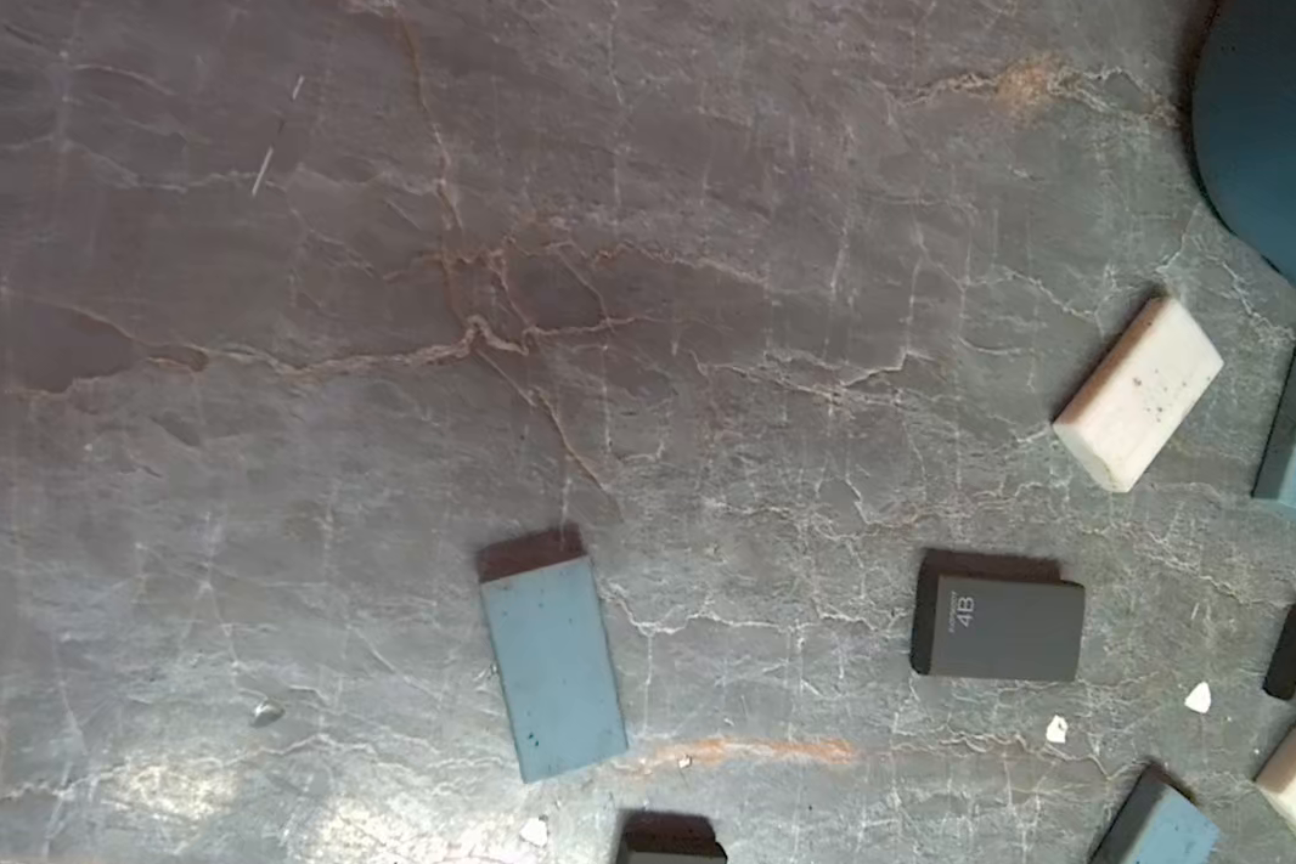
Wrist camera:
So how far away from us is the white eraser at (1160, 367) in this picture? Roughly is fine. Somewhere near 22 centimeters.
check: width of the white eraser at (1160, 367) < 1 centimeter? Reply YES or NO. NO
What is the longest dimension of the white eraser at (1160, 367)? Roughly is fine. 5 centimeters, roughly.
